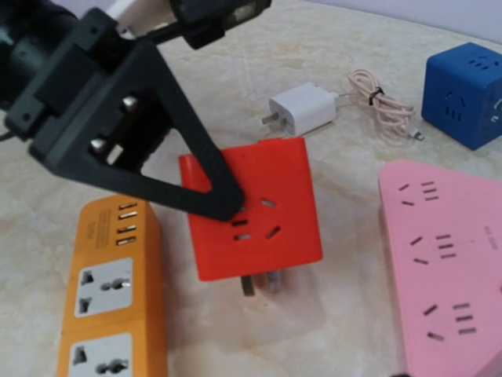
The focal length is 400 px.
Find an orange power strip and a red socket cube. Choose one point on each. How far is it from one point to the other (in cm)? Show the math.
Orange power strip: pixel (118, 315), depth ≈ 19.6 cm
Red socket cube: pixel (282, 189), depth ≈ 17.5 cm
Difference across the image ≈ 10.4 cm
Depth difference = 19.6 − 17.5 = 2.1 cm
Total distance = √(difference across the image² + depth difference²) = √(10.4² + 2.1²) = 10.6 cm
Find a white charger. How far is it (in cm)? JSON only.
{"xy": [302, 110], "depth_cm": 32.3}
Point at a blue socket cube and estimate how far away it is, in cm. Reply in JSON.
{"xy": [463, 89], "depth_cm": 27.0}
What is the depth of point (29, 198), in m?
0.34
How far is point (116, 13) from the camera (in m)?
0.19
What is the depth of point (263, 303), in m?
0.22
